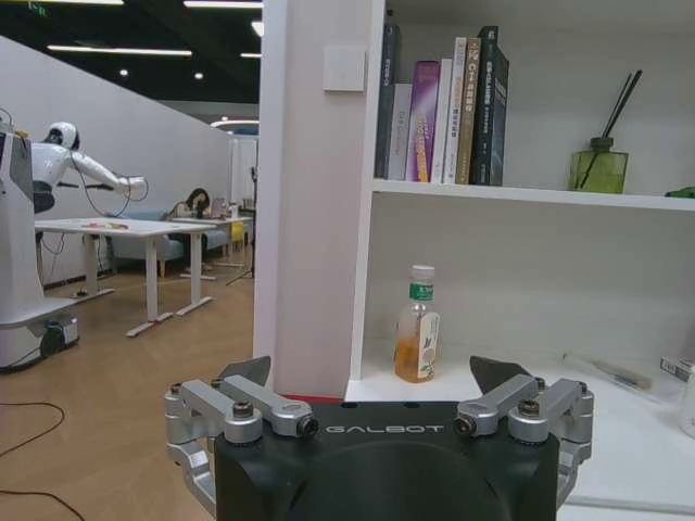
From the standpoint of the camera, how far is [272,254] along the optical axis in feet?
3.076

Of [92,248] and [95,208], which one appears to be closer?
[92,248]

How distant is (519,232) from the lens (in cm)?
87.9

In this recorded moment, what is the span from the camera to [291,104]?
0.885m

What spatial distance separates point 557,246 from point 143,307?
352.9 centimetres

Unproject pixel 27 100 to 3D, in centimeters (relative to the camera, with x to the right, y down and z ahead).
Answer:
(-275.2, -143.2, 364.0)

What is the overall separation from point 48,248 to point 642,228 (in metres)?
4.684

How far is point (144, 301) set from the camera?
12.683 feet

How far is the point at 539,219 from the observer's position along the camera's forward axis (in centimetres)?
87.2

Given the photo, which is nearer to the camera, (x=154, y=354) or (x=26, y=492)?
(x=26, y=492)

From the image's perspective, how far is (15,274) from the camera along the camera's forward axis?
2.226m

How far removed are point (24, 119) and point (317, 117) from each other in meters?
3.944

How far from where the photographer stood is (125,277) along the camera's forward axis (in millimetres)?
4785

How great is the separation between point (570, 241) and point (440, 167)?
1.190 ft

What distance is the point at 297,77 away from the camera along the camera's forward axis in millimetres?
876

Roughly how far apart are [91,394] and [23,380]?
43.0 cm

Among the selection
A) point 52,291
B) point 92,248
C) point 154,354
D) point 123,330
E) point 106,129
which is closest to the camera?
point 154,354

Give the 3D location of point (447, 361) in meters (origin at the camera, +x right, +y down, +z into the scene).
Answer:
(0.190, 0.182, 0.826)

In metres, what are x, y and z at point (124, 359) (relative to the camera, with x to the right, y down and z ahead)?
(-1.345, 0.554, 2.553)

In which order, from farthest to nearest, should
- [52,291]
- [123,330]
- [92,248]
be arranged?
[52,291], [92,248], [123,330]

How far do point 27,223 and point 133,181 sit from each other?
0.622 m

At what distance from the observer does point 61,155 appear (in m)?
2.564
